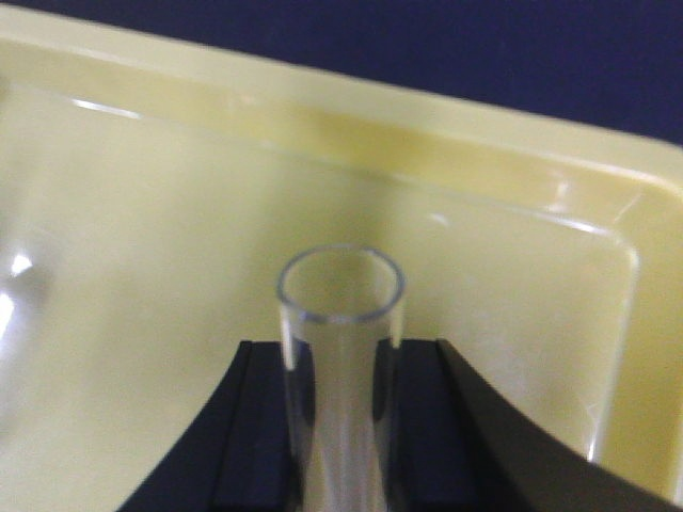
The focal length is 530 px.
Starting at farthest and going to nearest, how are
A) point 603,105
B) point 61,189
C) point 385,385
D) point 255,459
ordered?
point 61,189 > point 603,105 > point 385,385 > point 255,459

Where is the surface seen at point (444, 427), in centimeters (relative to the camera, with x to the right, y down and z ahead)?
(1.7, 3.0, 8.6)

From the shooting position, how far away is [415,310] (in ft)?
0.640

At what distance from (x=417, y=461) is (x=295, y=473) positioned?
1.9 cm

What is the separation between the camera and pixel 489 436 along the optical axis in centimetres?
7.6

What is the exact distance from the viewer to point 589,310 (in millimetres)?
187

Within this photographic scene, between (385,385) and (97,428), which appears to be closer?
(385,385)

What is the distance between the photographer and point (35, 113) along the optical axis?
233mm

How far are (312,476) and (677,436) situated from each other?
11.4cm

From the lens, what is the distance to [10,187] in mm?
227

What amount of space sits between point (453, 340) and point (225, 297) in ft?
0.289

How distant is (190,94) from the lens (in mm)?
203

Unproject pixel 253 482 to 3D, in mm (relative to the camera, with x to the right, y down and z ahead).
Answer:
(-12, 33, 73)

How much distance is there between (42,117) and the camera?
9.15 inches

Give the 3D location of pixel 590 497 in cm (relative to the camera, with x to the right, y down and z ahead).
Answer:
(2.9, 3.0, 6.2)

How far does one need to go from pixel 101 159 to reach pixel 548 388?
19.7 centimetres

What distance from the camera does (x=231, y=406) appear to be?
0.292 feet

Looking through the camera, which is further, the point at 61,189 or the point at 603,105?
the point at 61,189

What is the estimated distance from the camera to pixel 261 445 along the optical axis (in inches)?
3.15

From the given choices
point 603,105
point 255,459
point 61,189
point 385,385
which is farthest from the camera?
point 61,189

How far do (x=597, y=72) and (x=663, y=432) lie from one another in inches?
5.11

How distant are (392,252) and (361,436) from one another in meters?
0.103

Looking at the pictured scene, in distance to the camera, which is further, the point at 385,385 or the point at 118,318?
the point at 118,318
